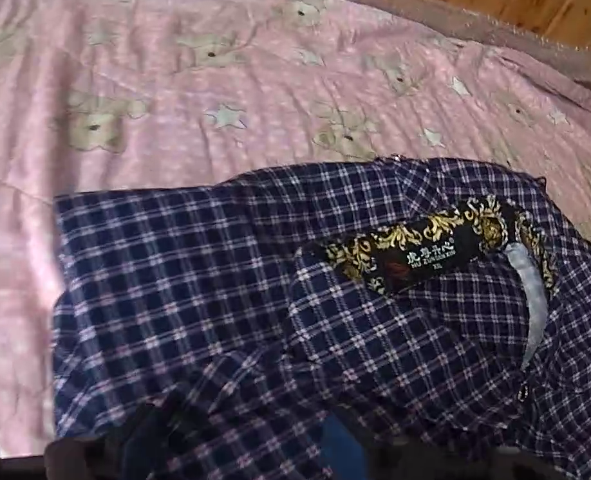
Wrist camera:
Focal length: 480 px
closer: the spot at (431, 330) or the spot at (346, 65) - the spot at (431, 330)
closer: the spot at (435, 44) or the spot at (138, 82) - the spot at (138, 82)
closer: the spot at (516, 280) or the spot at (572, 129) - the spot at (516, 280)
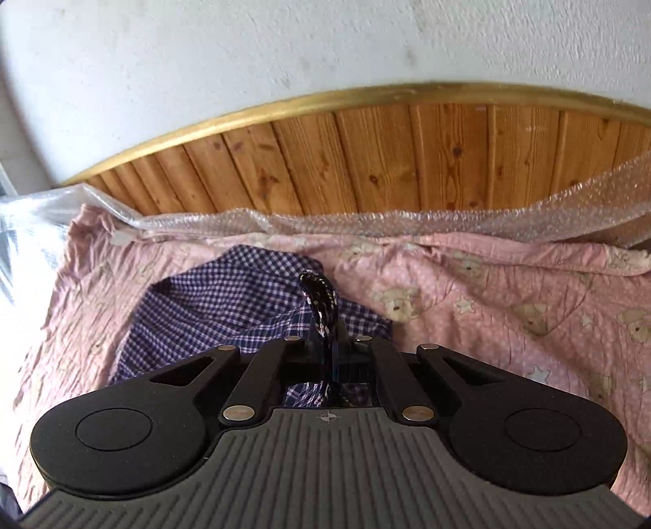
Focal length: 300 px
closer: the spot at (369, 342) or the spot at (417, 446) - the spot at (417, 446)
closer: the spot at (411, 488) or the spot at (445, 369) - the spot at (411, 488)
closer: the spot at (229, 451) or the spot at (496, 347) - the spot at (229, 451)
